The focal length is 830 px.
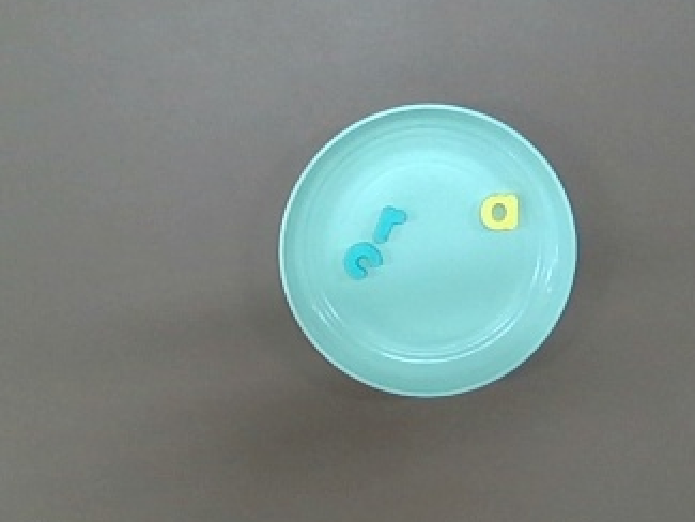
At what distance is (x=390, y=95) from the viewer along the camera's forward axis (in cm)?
55.7

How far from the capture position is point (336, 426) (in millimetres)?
597

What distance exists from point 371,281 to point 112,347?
7.44 inches

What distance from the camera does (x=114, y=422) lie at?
1.967 feet

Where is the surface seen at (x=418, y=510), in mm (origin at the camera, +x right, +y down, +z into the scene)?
(52, 181, 607)

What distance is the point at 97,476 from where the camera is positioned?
0.607m

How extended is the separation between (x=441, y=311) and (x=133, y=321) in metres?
0.216

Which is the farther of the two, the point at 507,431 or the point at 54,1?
the point at 507,431

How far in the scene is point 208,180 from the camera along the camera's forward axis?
0.569 m

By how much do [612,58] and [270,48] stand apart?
0.756ft

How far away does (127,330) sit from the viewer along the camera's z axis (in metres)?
0.588

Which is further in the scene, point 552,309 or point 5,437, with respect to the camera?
point 5,437

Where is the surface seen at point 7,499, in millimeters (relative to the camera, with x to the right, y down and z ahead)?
(-247, 173, 611)

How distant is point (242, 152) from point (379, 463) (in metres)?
0.241

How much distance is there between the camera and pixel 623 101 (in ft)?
1.820

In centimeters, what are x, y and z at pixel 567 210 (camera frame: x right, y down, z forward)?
(14.5, -3.3, 54.0)

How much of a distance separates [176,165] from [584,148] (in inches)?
11.00

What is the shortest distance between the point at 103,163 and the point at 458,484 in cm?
33.8

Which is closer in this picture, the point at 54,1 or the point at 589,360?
the point at 54,1

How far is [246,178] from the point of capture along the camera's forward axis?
56.8 centimetres

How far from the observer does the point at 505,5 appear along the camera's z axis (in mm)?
545
